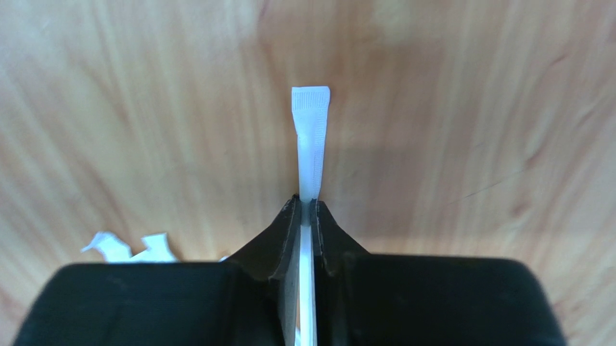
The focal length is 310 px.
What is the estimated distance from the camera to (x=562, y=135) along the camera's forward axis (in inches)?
5.25

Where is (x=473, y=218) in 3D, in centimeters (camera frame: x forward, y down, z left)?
(15.8, 2.4, -8.7)

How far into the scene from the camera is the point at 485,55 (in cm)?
11.5

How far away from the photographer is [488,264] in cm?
3.4

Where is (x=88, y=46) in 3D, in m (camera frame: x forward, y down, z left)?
(0.112, -0.046, 0.078)

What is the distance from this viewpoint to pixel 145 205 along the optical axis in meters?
0.151

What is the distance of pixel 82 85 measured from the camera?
120mm

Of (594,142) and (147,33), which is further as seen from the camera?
(594,142)

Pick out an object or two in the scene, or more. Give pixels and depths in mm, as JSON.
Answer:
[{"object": "white paper-wrapped straw", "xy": [309, 137], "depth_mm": 132}]

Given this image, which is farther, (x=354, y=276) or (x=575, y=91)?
(x=575, y=91)

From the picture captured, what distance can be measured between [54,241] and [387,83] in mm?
186

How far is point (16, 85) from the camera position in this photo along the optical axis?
119 millimetres

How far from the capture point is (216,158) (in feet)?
0.452

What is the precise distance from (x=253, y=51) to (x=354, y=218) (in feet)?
0.302

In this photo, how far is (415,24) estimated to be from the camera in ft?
0.358

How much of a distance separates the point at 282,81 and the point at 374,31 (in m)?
0.038

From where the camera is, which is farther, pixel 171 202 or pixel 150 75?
pixel 171 202

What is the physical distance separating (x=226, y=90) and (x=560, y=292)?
22.9cm
